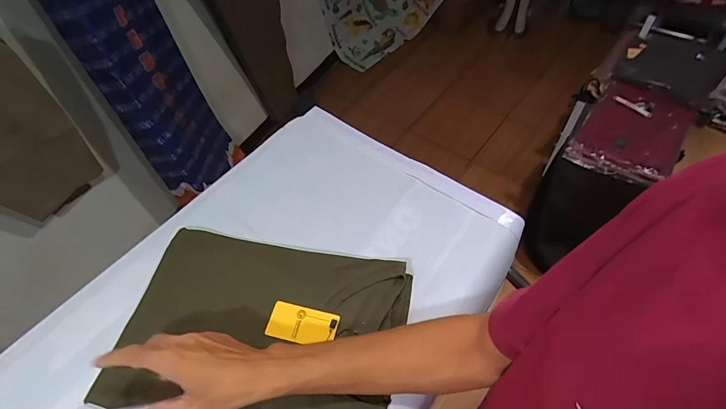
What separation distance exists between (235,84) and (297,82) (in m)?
0.714

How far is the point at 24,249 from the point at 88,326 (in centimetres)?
116.1

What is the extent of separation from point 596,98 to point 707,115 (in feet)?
1.023

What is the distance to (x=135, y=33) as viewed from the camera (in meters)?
1.257

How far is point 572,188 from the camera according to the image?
130.7 centimetres

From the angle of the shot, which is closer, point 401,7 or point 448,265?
point 448,265

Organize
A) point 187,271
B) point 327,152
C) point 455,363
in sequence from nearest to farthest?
point 455,363
point 187,271
point 327,152

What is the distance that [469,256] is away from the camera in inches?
20.97

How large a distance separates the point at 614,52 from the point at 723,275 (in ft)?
4.704

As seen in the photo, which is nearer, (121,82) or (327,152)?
(327,152)

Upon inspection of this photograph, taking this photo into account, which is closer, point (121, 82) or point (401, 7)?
point (121, 82)

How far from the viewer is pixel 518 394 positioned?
0.338m

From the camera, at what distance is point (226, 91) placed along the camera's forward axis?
6.234ft

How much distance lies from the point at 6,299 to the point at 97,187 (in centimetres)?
47.3

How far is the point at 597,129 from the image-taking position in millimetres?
1210

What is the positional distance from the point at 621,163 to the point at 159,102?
155.5 centimetres

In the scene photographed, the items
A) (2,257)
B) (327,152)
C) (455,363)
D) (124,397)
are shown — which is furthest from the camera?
(2,257)

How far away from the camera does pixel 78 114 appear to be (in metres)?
1.377

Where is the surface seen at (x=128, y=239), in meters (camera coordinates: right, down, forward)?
(-0.986, 0.147, 1.589)

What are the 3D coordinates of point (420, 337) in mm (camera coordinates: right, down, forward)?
(61, 141, 402)

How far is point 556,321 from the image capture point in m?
0.286

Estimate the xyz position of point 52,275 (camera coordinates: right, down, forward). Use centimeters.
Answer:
(-115.9, 26.3, 141.2)

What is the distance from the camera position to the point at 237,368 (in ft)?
1.239
